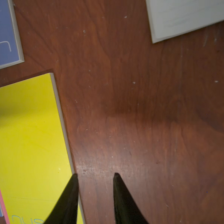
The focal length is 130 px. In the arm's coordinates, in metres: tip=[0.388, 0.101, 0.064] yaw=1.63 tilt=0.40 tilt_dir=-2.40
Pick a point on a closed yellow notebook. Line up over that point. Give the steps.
Closed yellow notebook: pixel (24, 135)
Where the gripper would land: (111, 150)
Error right in the image: about -0.118 m
Error up in the image: about 0.006 m
Image right, in the arm's axes = (cos(yaw), sin(yaw)) = (cos(1.63), sin(1.63)) = (-0.059, 0.998)
Image up, in the arm's axes = (-sin(yaw), cos(yaw)) = (-0.998, -0.059)
Move = error right * image right + error up * image up = -0.118 * (-0.059, 0.998) + 0.006 * (-0.998, -0.059) = (0.001, -0.118) m
New position = tip + move = (0.388, 0.101) + (0.001, -0.118) = (0.389, -0.017) m
Length of the move = sqrt(0.001^2 + (-0.118)^2) = 0.118 m
Already lined up (within 0.02 m)? 0.118 >= 0.02, so no
